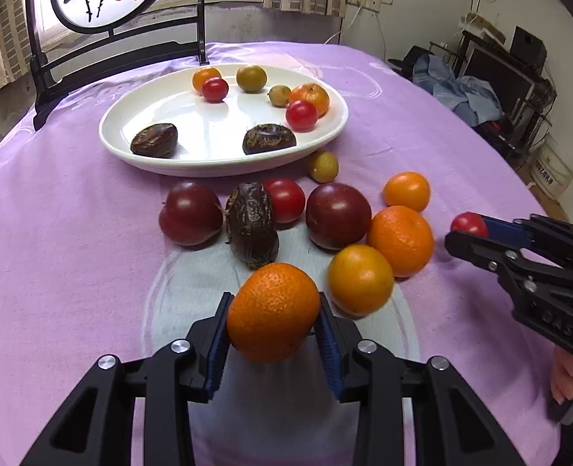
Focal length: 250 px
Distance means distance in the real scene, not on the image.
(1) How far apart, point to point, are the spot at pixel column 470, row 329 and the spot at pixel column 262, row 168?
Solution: 188 mm
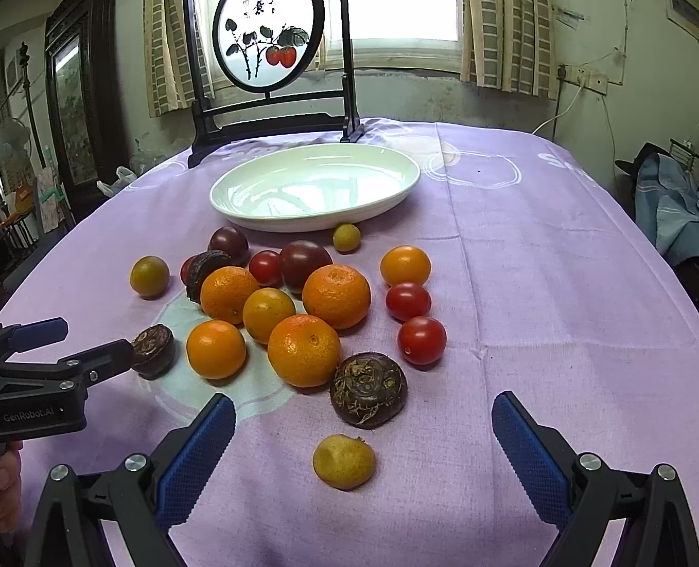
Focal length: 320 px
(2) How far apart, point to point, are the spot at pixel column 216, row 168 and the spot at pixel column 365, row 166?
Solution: 284 mm
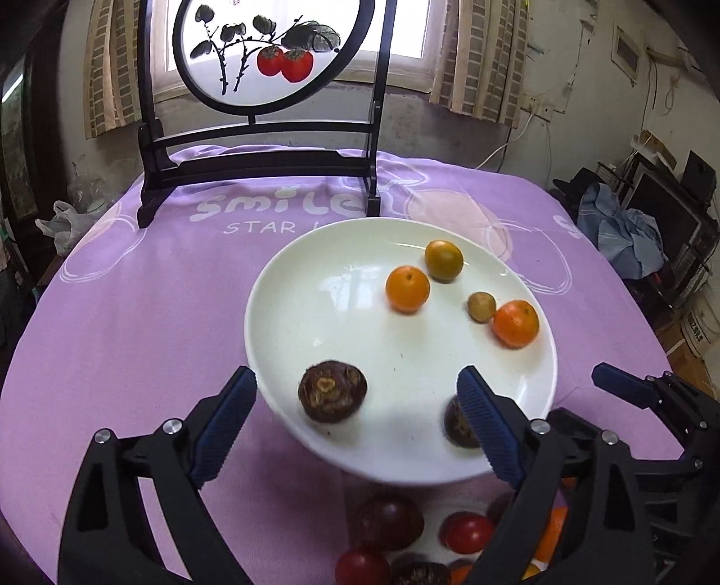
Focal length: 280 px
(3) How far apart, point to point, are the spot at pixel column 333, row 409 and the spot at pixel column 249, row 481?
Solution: 76 mm
